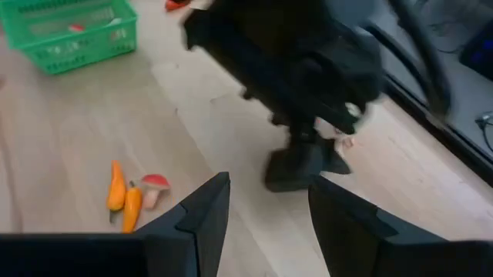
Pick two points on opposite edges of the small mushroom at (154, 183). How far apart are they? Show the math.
Physical span: about 2.9 cm
Edges: (154, 173), (156, 201)
Span in the image = sqrt((156 - 154)^2 + (201 - 173)^2) = 28 px
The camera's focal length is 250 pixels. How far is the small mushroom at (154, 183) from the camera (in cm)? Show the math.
Distance from the camera = focal length * physical span / span in the image = 250 * 2.9 / 28 = 25.9 cm
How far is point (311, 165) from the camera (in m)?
0.201
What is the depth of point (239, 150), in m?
0.313
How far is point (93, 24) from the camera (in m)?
0.405
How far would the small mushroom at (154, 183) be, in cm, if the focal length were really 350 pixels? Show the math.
Distance from the camera = focal length * physical span / span in the image = 350 * 2.9 / 28 = 36.2 cm
